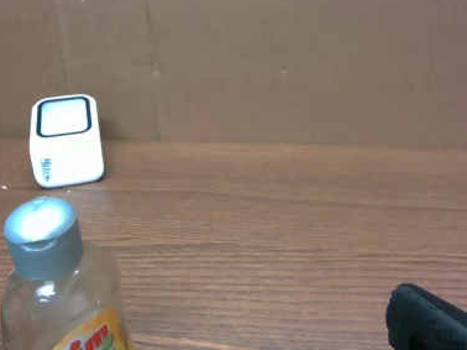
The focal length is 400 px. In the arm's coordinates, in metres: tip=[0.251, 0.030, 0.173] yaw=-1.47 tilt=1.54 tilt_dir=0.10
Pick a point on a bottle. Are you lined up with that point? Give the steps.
Bottle: at (67, 340)
Spot straight below the gripper: below the picture
Offset right in the picture ≈ -0.063 m
Offset up in the picture ≈ 0.057 m
Picture right, in the arm's axes = (cos(yaw), sin(yaw)) = (cos(-1.47), sin(-1.47)) = (0.101, -0.995)
Picture up, in the arm's axes = (-sin(yaw), cos(yaw)) = (0.995, 0.101)
Move = offset right × picture right + offset up × picture up = -0.063 × (0.101, -0.995) + 0.057 × (0.995, 0.101) = (0.050, 0.068) m
Goal = tip + move = (0.251, 0.030) + (0.050, 0.068) = (0.301, 0.098) m
Distance to move = √(0.050² + 0.068²) = 0.084 m
Lined up (within 0.02 m)? 0.084 ≥ 0.02, so no
